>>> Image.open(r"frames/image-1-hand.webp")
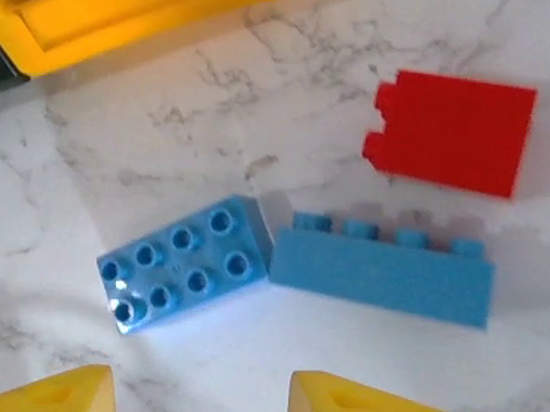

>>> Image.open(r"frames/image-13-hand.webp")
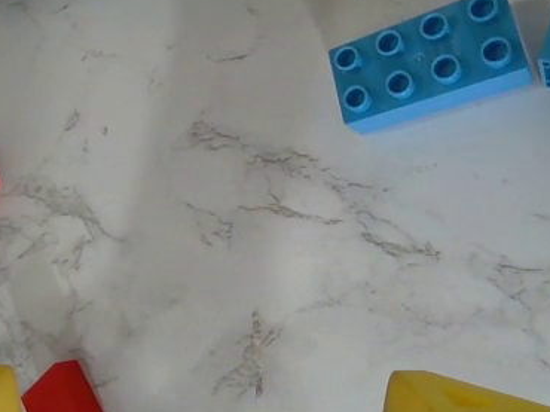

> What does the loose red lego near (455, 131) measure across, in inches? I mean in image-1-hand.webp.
Approximately 1.6 inches.
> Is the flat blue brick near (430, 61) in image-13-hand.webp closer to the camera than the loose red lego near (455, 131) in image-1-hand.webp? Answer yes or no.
No.
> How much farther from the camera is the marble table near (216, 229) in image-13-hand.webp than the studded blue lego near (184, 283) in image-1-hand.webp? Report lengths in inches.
2.3 inches.
